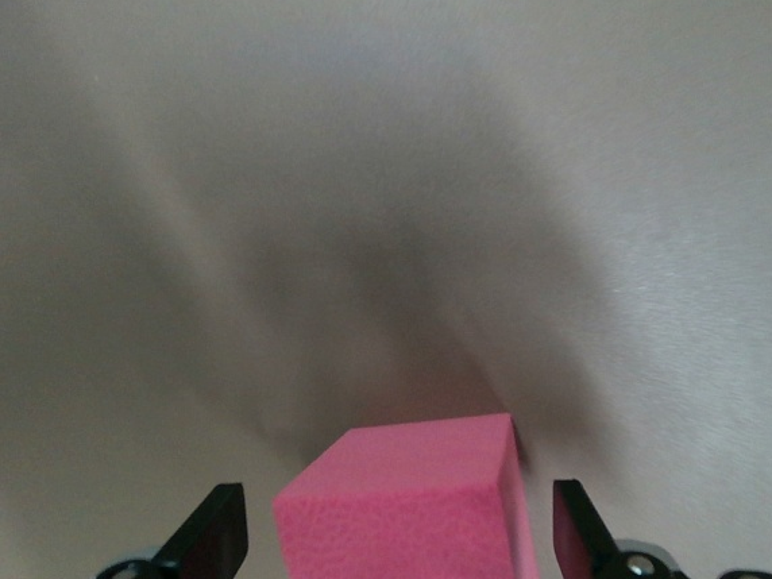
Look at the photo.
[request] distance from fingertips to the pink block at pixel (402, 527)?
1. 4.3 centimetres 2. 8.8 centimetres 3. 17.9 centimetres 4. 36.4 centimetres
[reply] 1
